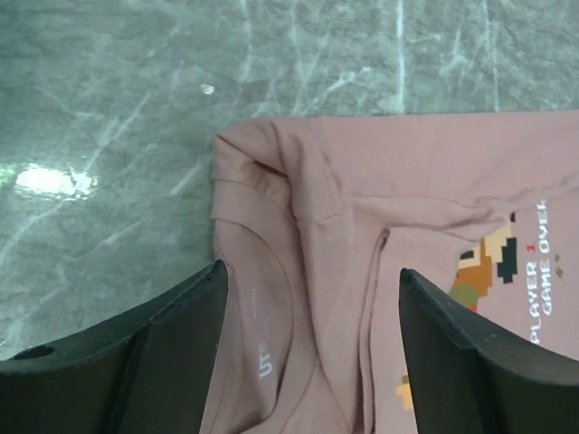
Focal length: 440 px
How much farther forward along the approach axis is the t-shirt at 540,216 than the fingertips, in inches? About 7.6 in.
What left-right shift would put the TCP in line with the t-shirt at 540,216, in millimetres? Right 205 mm.
